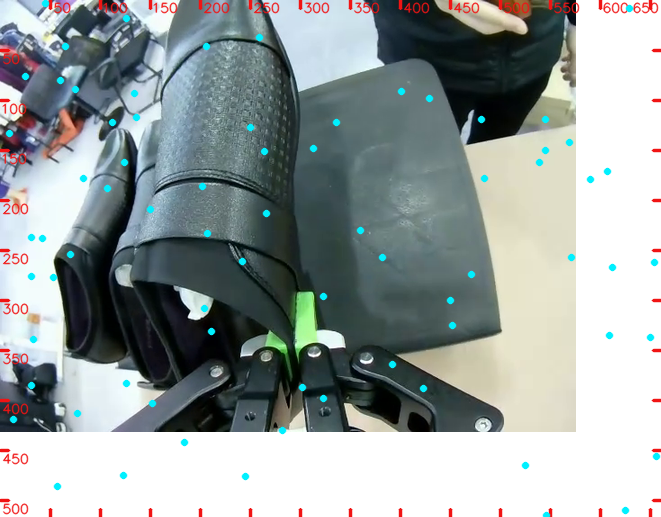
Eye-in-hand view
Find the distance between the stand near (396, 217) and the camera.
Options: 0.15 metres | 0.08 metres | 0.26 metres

0.26 metres

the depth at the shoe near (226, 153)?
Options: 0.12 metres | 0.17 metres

0.12 metres

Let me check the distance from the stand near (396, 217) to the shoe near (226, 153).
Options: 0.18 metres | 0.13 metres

0.18 metres

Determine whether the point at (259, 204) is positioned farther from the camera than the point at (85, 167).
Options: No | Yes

No

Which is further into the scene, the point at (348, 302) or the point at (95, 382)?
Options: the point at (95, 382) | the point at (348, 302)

the point at (95, 382)

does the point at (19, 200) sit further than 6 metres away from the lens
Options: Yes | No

No

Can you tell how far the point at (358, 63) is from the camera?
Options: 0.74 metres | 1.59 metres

1.59 metres

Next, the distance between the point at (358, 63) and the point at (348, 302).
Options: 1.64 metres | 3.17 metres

1.64 metres

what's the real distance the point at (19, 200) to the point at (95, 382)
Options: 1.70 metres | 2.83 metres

2.83 metres

